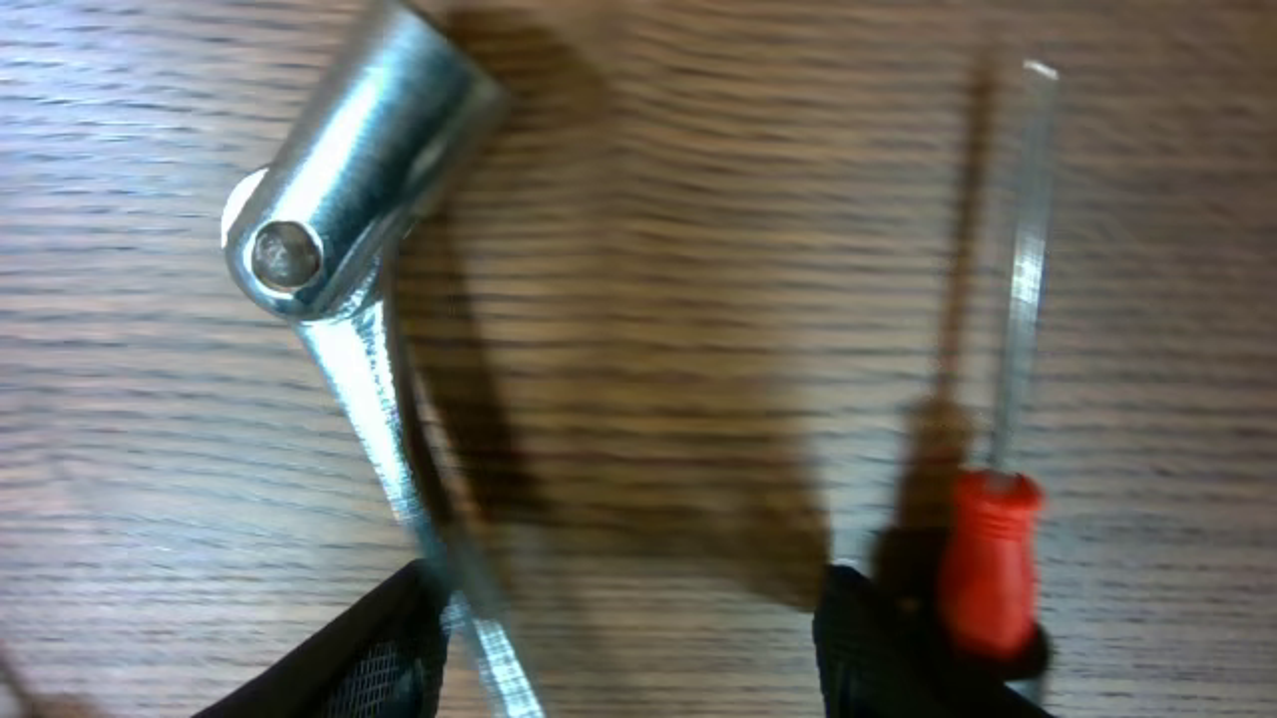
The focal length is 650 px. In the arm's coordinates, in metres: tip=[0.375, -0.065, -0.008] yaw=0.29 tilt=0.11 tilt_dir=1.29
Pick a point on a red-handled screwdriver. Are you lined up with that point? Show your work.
Red-handled screwdriver: pixel (992, 569)
Going straight down, the gripper lands at: (630, 577)
Offset right in the picture ≈ 0.046 m
Offset up in the picture ≈ 0.011 m
Picture right, in the arm's axes = (cos(yaw), sin(yaw)) = (cos(0.29), sin(0.29)) = (0.958, 0.286)
Picture up, in the arm's axes = (-sin(yaw), cos(yaw)) = (-0.286, 0.958)
Move = offset right · picture right + offset up · picture up = 0.046 · (0.958, 0.286) + 0.011 · (-0.286, 0.958) = (0.041, 0.024) m
New position = tip + move = (0.375, -0.065) + (0.041, 0.024) = (0.416, -0.041) m
Distance to move = √(0.041² + 0.024²) = 0.048 m
Lined up (within 0.02 m)? 0.048 ≥ 0.02, so no
